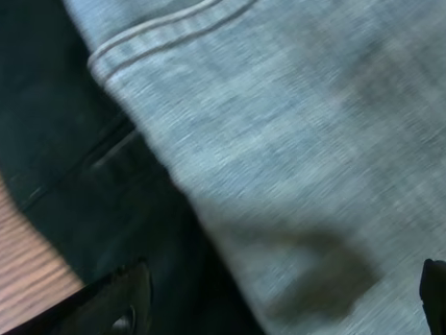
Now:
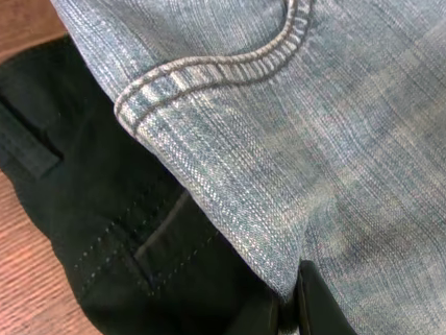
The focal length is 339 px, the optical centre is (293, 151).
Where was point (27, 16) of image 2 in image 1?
out of view
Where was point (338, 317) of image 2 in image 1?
on the gripper
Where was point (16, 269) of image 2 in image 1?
out of view
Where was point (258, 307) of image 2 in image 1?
on the gripper
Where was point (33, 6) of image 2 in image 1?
out of view
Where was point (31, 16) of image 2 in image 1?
out of view
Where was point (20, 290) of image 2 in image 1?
out of view
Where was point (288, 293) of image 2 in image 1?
on the gripper
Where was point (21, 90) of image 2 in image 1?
out of view
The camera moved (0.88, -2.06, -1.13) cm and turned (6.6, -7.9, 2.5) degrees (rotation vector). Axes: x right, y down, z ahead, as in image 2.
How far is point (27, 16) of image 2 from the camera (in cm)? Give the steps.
In image 1: out of view, so can't triangulate
Estimated depth ≈ 16.8 cm
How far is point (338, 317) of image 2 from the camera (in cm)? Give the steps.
In image 1: it moves with the camera, so can't triangulate
Estimated depth ≈ 6.1 cm
